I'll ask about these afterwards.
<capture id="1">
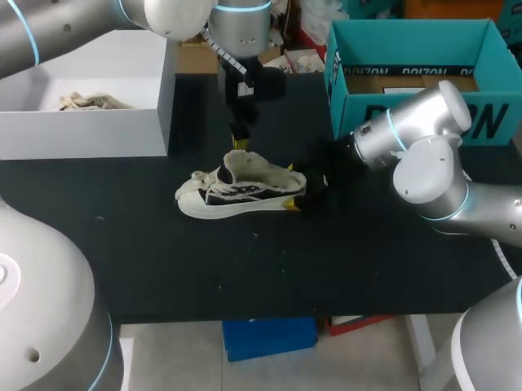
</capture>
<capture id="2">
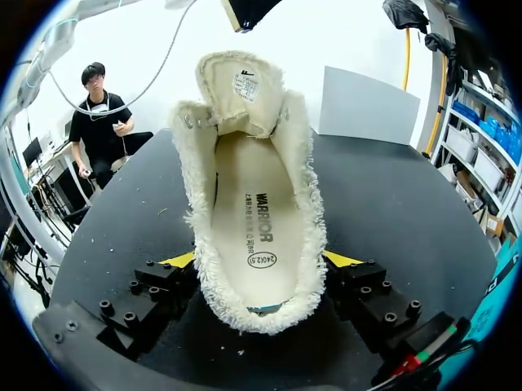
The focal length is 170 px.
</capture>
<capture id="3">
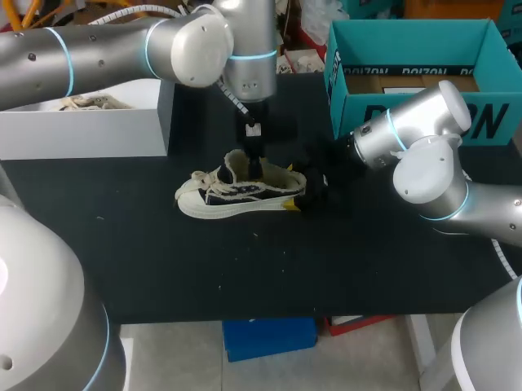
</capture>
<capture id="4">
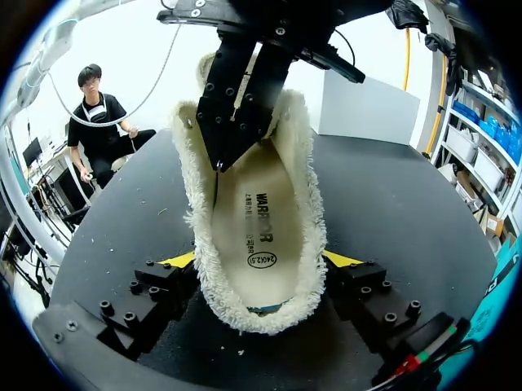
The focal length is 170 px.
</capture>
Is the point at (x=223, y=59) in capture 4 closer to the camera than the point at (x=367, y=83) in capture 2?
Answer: yes
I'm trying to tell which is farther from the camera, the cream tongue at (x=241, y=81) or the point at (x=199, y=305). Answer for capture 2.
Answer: cream tongue at (x=241, y=81)
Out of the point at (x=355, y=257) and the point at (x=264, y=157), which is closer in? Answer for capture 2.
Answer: point at (x=355, y=257)
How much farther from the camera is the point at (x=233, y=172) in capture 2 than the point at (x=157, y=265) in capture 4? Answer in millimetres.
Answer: 77
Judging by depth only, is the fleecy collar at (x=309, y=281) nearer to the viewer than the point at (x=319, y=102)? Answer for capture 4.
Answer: yes
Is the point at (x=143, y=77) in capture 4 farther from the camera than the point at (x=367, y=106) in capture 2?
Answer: yes
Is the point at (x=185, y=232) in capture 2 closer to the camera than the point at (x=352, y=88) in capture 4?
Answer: yes
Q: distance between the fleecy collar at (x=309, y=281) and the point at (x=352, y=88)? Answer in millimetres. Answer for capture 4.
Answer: 339
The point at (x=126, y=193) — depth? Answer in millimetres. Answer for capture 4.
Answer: 182
